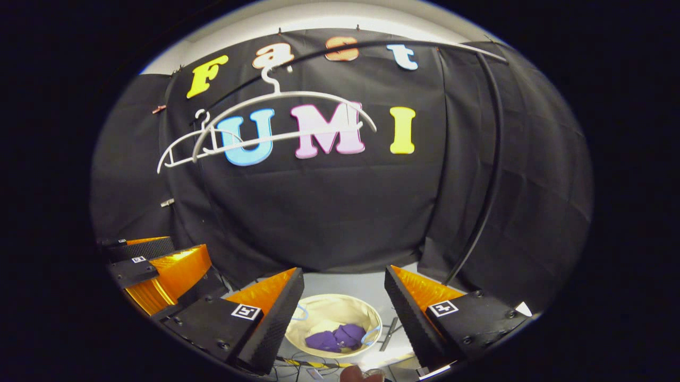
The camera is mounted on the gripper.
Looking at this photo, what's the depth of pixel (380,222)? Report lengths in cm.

111.7

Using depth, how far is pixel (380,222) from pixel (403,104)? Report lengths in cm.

86.7

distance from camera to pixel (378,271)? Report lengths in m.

1.246

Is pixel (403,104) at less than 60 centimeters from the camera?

Nope.

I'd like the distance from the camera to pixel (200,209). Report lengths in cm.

77.2

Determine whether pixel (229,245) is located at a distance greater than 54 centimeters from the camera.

Yep.

